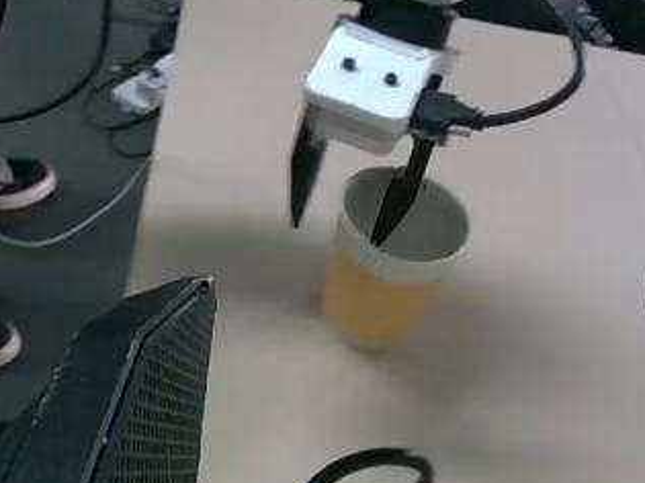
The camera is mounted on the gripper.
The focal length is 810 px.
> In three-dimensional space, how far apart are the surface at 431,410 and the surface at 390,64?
around 7.7 inches
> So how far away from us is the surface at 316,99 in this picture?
around 13.2 inches
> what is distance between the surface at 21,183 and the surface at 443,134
around 46.7 inches
